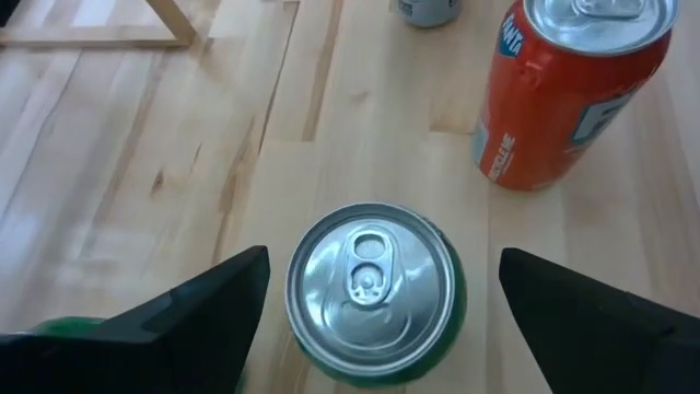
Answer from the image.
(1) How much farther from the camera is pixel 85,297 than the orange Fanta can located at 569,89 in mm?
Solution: 122 millimetres
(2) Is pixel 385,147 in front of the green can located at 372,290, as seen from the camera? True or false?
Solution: False
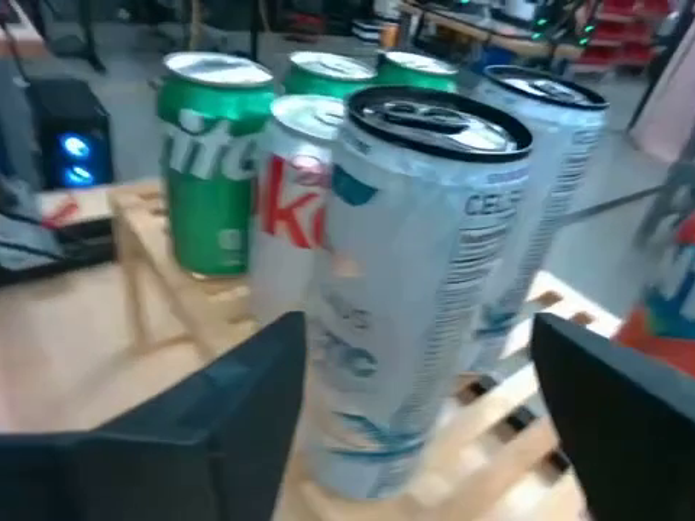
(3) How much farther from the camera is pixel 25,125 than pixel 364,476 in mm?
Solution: 1194 millimetres
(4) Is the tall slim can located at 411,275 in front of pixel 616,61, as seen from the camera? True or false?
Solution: True
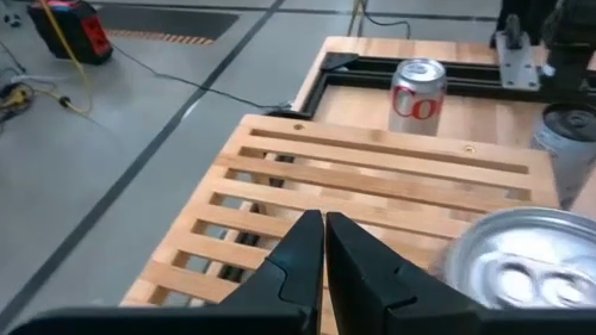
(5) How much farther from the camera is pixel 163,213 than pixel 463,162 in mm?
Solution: 1334 millimetres
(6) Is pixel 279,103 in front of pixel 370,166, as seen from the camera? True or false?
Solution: False
